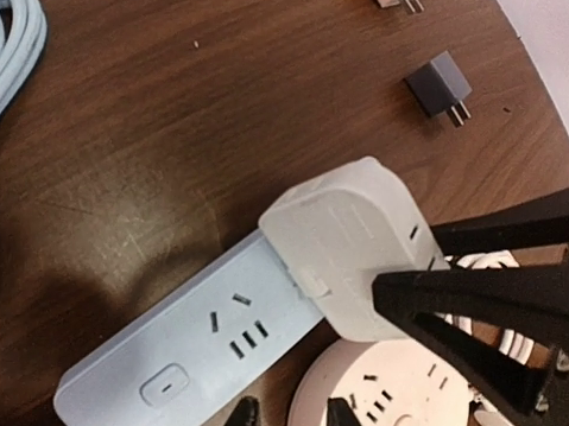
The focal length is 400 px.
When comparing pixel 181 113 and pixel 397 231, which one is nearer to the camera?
pixel 397 231

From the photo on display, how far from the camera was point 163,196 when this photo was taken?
171 mm

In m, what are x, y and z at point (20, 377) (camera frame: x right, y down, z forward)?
(-0.107, 0.067, 0.129)

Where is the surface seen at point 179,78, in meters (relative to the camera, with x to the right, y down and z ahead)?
(-0.051, -0.065, 0.183)

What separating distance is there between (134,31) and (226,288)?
134 millimetres

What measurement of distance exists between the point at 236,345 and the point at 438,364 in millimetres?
109

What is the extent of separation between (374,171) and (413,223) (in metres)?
0.020

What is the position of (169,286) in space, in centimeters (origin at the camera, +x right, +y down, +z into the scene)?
(-4.9, 3.2, 16.5)

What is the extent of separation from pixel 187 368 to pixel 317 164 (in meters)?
0.123

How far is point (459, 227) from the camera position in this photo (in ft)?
0.392

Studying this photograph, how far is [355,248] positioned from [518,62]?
1.161 feet

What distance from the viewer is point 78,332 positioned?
0.474 feet

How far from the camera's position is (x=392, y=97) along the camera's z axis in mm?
244

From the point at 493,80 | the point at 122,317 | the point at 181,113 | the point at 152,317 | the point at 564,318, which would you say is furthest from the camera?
the point at 493,80

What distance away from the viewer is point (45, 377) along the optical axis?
5.28 inches

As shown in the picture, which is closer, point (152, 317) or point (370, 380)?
point (152, 317)

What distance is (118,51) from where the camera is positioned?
171 millimetres

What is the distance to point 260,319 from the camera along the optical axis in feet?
0.487

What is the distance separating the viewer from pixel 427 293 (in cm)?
10.5

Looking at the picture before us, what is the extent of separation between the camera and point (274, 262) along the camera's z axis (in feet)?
0.504

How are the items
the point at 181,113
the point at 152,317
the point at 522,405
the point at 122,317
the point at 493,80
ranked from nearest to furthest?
the point at 522,405 < the point at 152,317 < the point at 122,317 < the point at 181,113 < the point at 493,80

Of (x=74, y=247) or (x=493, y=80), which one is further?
(x=493, y=80)

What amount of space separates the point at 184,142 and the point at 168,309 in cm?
8.0
